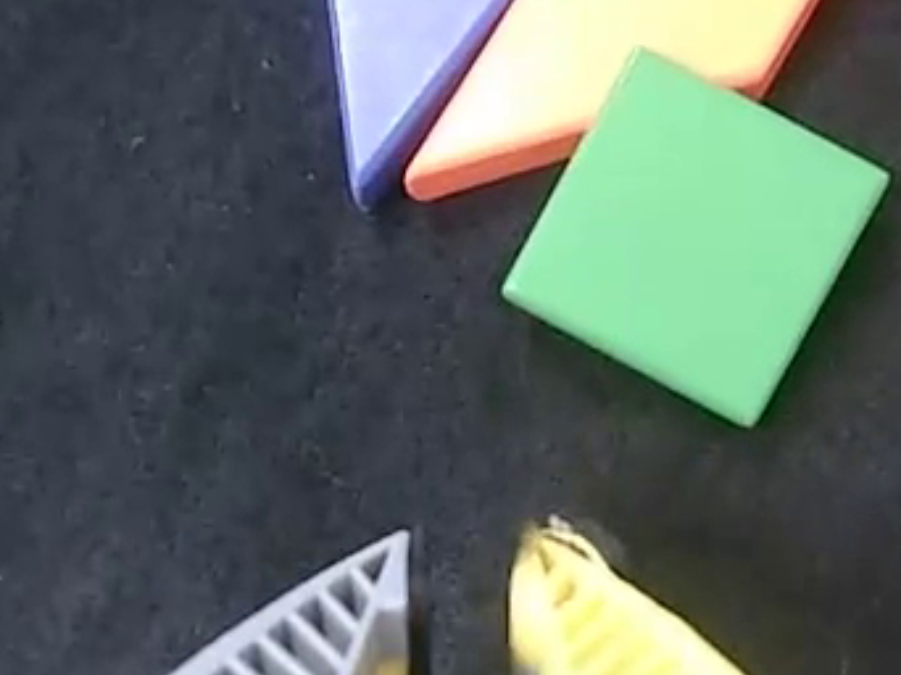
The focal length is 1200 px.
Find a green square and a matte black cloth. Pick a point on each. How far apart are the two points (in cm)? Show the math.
Green square: at (694, 238), depth ≈ 14.4 cm
Matte black cloth: at (48, 352), depth ≈ 16.4 cm
Difference across the image ≈ 8.6 cm
Depth difference = 16.4 − 14.4 = 2.0 cm
Distance = √(difference across the image² + depth difference²) = √(8.6² + 2.0²) = 8.8 cm
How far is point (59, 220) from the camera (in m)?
0.168
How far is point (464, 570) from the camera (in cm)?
15.2
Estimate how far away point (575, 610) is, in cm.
12.3
